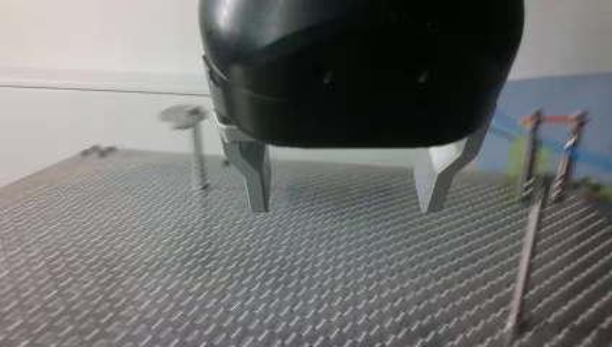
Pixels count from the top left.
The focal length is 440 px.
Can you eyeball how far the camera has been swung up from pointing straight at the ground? 71°
